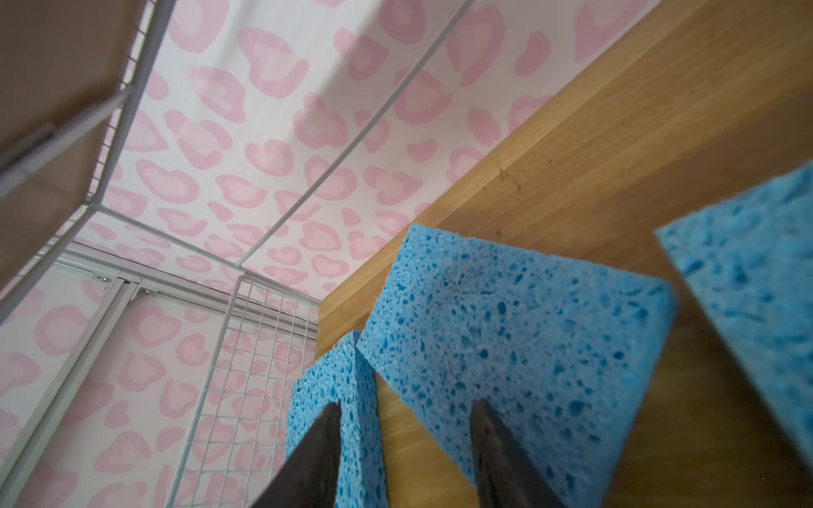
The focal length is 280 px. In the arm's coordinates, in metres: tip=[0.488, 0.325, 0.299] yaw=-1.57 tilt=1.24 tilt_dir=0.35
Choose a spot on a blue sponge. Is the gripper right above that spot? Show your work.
Blue sponge: at (526, 330)
Going straight down, the gripper lands at: (445, 425)
Error right in the picture ~ 0.038 m
Error up in the picture ~ 0.023 m
Picture right, in the arm's axes = (cos(yaw), sin(yaw)) = (cos(-1.57), sin(-1.57)) = (0.001, -1.000)
Picture up, in the arm's axes = (-sin(yaw), cos(yaw)) = (1.000, 0.001)
Move = error right * picture right + error up * picture up = 0.038 * (0.001, -1.000) + 0.023 * (1.000, 0.001) = (0.023, -0.038) m
New position = tip + move = (0.488, 0.325) + (0.023, -0.038) = (0.511, 0.287) m
Length of the move = sqrt(0.023**2 + (-0.038)**2) = 0.044 m
Lined up (within 0.02 m)? 0.044 >= 0.02, so no
